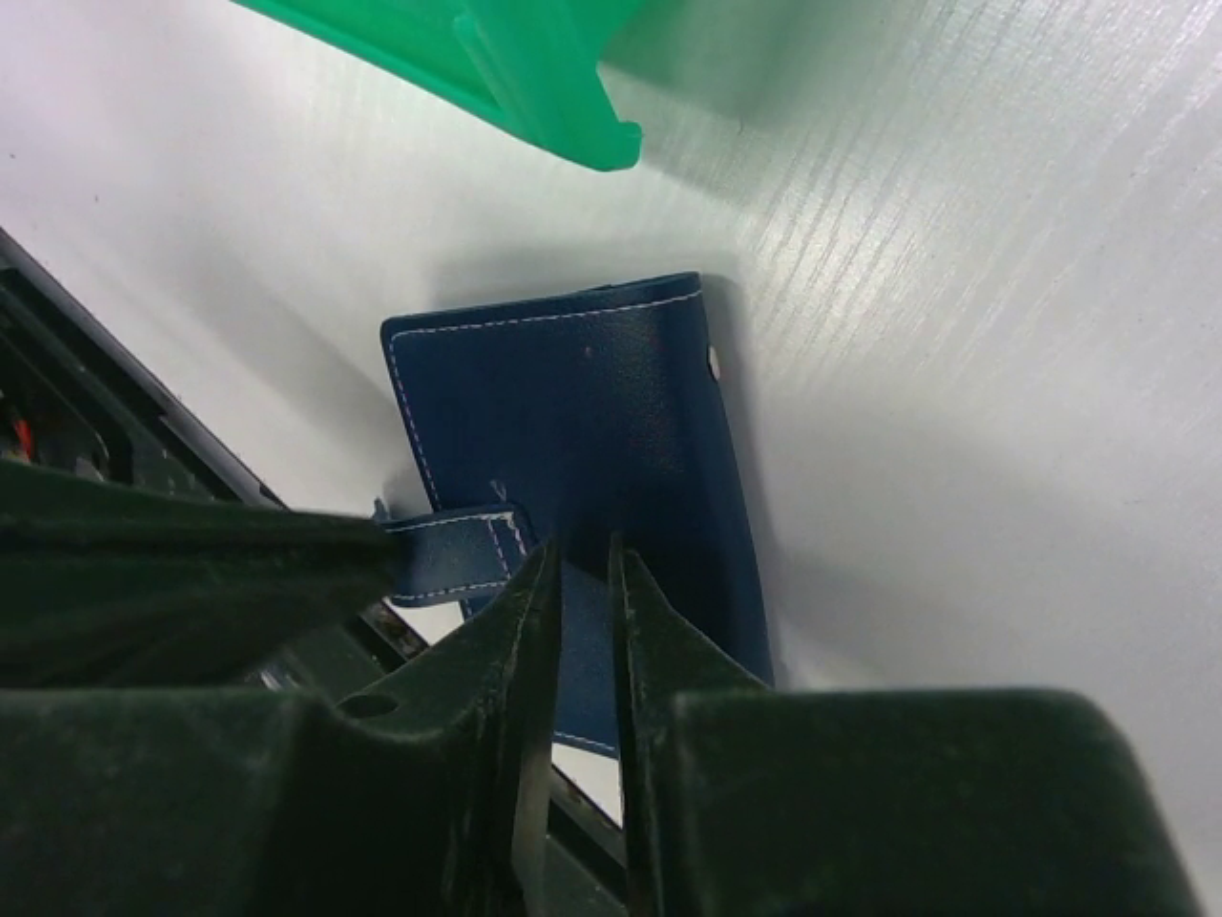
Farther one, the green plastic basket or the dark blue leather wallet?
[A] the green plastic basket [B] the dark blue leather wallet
B
